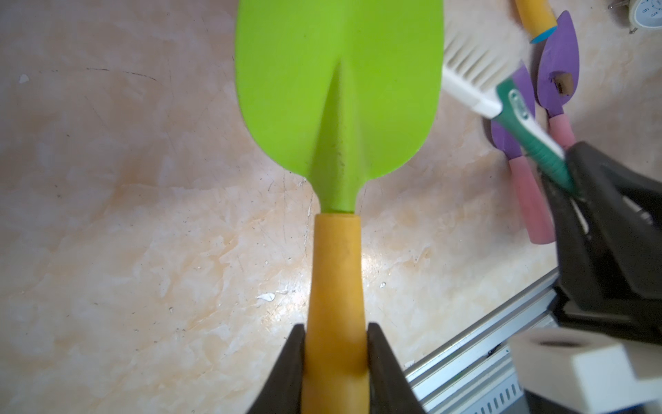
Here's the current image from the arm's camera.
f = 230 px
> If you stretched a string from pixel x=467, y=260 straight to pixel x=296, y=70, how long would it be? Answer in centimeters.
about 30.2 centimeters
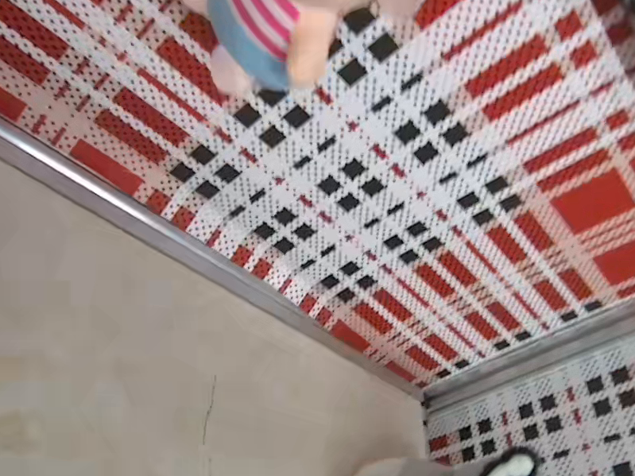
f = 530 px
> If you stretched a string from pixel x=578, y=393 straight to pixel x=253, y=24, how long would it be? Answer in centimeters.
about 61.4 centimeters
